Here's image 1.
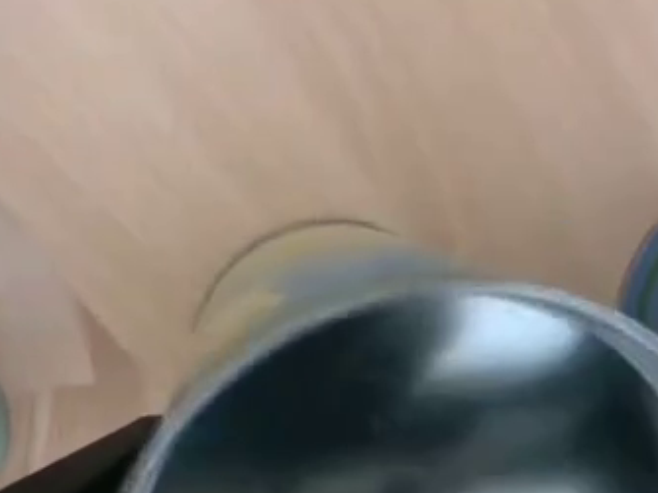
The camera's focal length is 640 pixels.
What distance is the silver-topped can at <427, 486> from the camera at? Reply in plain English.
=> The silver-topped can at <427, 486> has a depth from the camera of 7.3 centimeters.
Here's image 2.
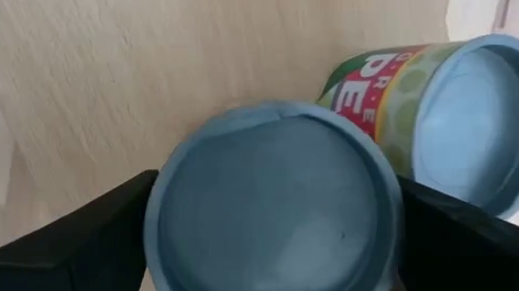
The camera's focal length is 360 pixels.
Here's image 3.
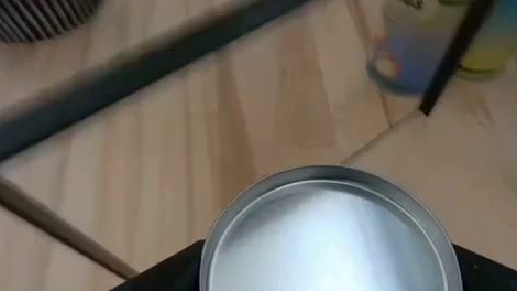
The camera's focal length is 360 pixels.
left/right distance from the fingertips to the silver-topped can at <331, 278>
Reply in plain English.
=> Relative to the jaws, the side-to-side position of the silver-topped can at <331, 278> is 0.2 centimeters left.
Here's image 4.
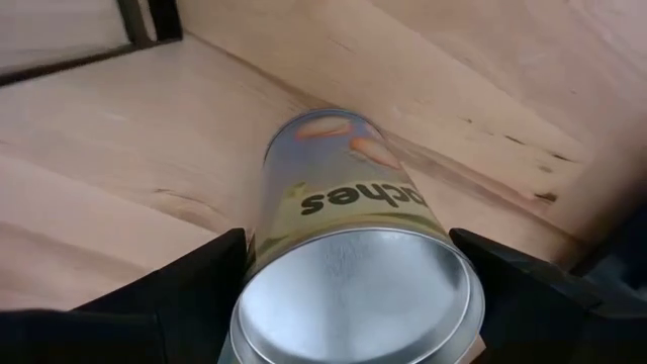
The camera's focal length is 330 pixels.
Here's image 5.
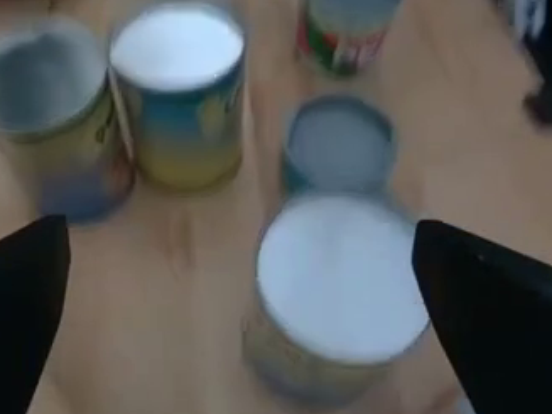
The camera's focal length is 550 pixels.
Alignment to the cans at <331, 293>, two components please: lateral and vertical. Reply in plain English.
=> Pointing the fingers straight at the cans at <331, 293> calls for a shift of 3.5 centimeters right and 5.9 centimeters down.
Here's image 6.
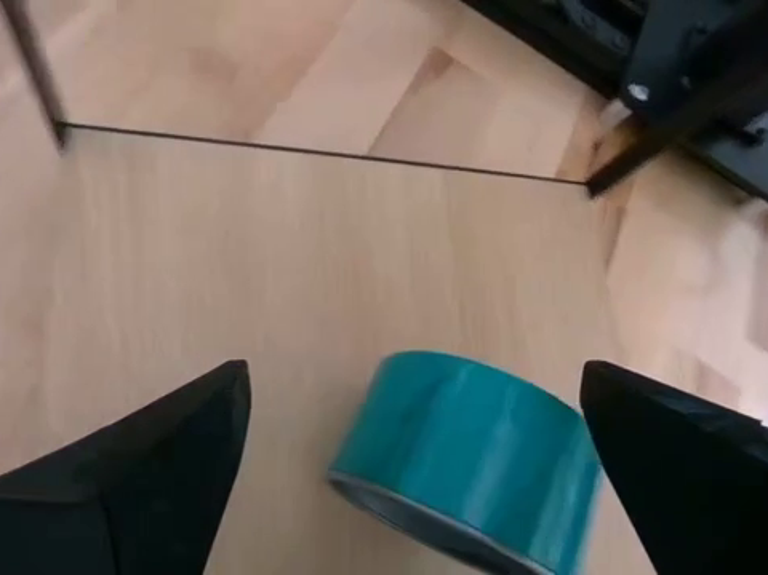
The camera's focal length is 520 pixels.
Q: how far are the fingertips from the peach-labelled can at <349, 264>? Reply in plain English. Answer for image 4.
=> Distance from the fingertips to the peach-labelled can at <349, 264>: 2.2 centimeters.
